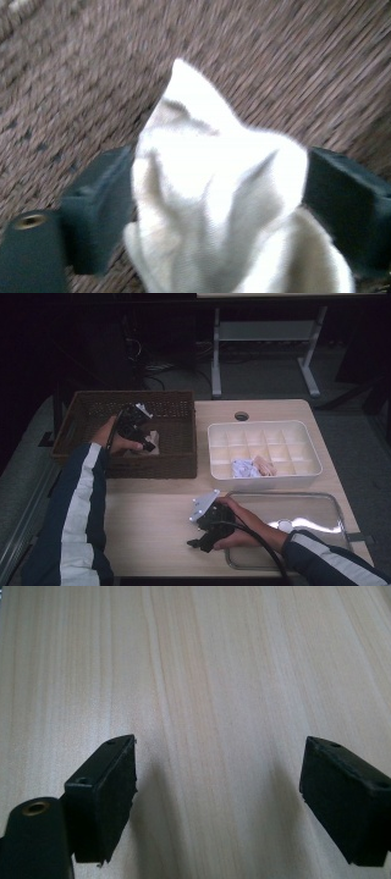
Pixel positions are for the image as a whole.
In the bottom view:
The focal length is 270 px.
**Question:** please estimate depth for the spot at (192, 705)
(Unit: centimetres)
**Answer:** 12.5 centimetres

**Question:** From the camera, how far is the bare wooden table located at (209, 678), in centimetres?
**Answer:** 13.1 centimetres

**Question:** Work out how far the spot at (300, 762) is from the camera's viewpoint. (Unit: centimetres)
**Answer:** 11.5 centimetres

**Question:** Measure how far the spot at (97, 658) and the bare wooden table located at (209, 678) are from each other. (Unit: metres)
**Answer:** 0.058 metres

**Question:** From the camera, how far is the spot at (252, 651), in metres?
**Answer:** 0.137 metres

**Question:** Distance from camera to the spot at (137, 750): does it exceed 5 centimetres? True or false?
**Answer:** true

